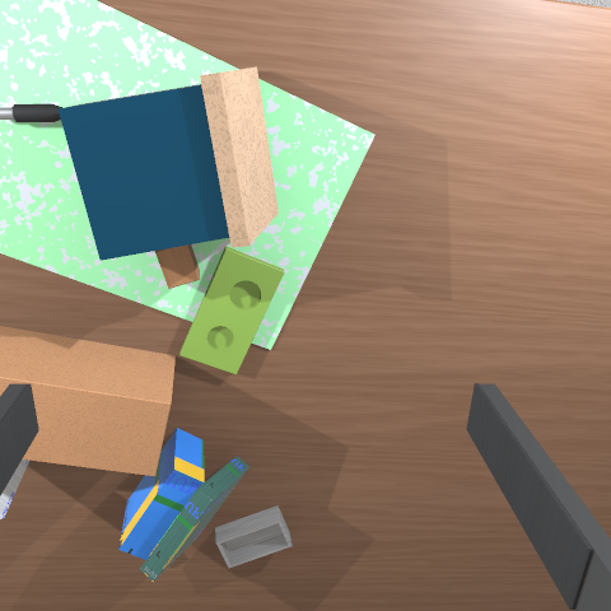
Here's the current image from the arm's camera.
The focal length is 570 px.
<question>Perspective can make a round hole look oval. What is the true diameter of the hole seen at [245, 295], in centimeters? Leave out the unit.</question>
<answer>3</answer>
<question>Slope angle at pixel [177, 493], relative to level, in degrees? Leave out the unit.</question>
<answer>0</answer>
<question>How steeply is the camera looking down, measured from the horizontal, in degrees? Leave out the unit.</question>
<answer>66</answer>
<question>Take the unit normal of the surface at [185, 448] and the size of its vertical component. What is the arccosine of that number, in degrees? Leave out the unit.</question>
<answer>90</answer>
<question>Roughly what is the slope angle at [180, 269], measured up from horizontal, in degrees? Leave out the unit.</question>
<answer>0</answer>
